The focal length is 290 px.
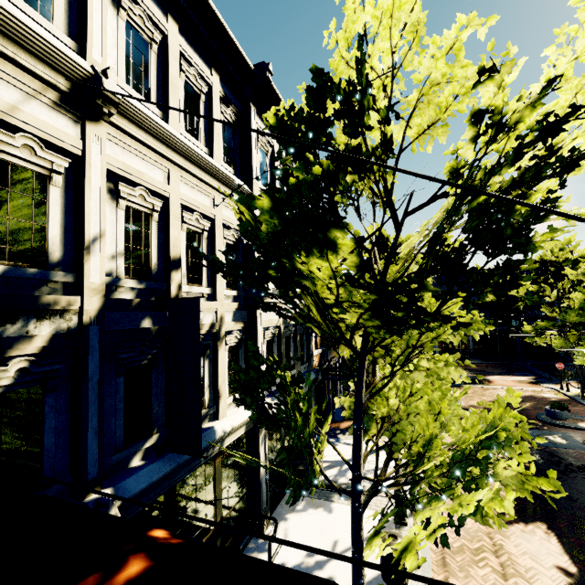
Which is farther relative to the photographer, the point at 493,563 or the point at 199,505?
the point at 493,563

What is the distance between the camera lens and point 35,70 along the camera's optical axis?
4020 mm

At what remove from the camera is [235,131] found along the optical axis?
932 cm

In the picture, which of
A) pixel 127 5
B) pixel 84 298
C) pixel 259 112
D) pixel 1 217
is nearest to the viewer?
pixel 1 217

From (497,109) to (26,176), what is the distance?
6797mm

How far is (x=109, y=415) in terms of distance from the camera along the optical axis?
4945 millimetres

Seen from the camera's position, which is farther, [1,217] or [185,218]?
[185,218]

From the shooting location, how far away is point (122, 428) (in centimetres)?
513

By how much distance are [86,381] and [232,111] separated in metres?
8.43

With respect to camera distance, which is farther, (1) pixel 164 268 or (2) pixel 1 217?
(1) pixel 164 268

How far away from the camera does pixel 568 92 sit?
4.20 m

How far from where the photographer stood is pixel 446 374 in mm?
6070

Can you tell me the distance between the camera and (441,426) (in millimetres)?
4461

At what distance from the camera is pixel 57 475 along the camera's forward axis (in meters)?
4.18

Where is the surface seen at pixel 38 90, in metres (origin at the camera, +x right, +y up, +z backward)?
(-3.55, 2.84, -4.10)

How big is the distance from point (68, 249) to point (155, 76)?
4471 mm

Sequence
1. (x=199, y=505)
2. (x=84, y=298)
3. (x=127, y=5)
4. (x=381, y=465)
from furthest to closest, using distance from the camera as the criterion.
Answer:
1. (x=381, y=465)
2. (x=199, y=505)
3. (x=127, y=5)
4. (x=84, y=298)

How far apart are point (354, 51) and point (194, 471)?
8.98 metres

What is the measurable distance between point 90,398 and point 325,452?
11.5 m

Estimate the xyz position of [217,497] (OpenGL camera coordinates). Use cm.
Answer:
(-188, -512, -730)

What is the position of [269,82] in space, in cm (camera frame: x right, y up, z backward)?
(-76, 687, -959)

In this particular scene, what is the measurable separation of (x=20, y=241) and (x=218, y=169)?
4829mm

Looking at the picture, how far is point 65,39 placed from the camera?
15.1 ft
